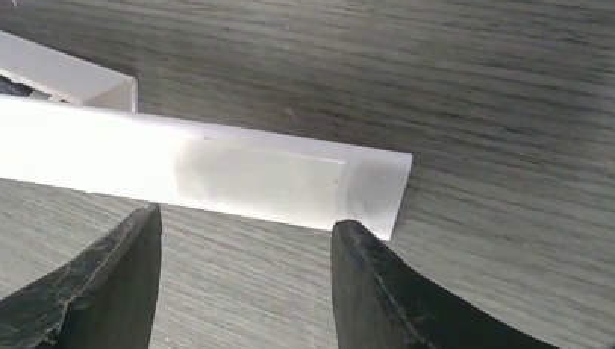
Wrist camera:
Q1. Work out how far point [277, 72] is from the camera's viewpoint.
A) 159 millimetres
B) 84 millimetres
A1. A) 159 millimetres

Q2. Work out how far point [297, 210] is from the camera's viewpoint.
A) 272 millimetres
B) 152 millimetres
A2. B) 152 millimetres

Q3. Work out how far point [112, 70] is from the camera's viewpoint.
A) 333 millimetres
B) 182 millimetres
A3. B) 182 millimetres

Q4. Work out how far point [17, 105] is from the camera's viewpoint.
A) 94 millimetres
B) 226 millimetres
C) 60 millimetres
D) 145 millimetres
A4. D) 145 millimetres

